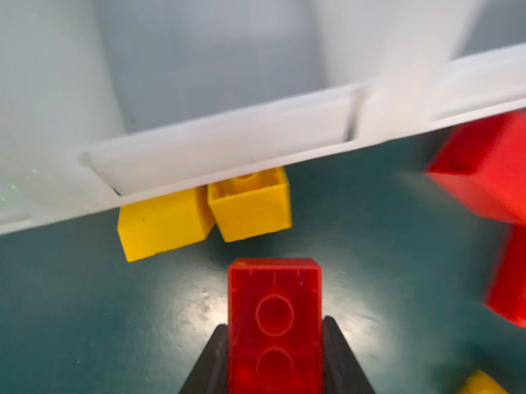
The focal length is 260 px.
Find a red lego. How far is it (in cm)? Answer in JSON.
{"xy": [274, 287], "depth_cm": 8.0}
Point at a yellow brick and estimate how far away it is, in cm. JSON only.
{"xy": [480, 378], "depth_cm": 14.8}
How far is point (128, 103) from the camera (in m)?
0.12
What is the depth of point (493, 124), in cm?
11.6
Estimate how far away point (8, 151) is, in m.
0.07
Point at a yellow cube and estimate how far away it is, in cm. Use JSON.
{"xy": [162, 223], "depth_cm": 10.0}
